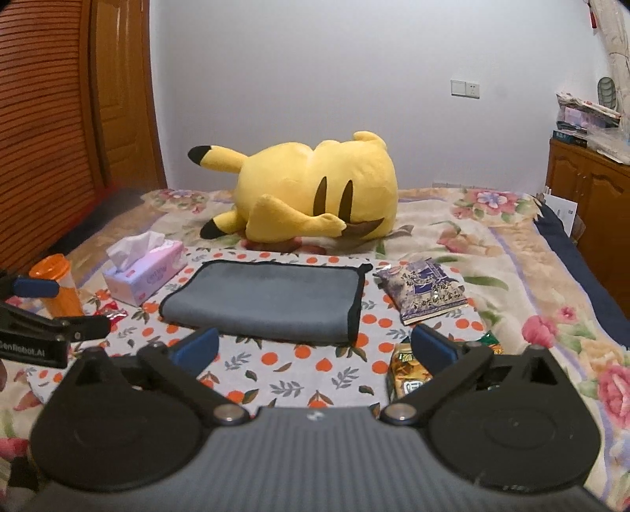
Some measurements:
From the viewpoint of this photo, the surface at [456, 133] is 1.37 m away.
Of the surface at [365, 326] and the surface at [414, 113], the one farther from the camera is the surface at [414, 113].
The Euclidean distance from the surface at [275, 115] to the surface at [456, 133] measures 1.03 m.
The z-distance from the camera to the surface at [275, 115] is 1.53 m.
Measured from the camera, the closer of the surface at [249, 184] and the surface at [306, 11] is the surface at [249, 184].
As far as I can tell, the surface at [118, 95] is 1.25 m from the camera.
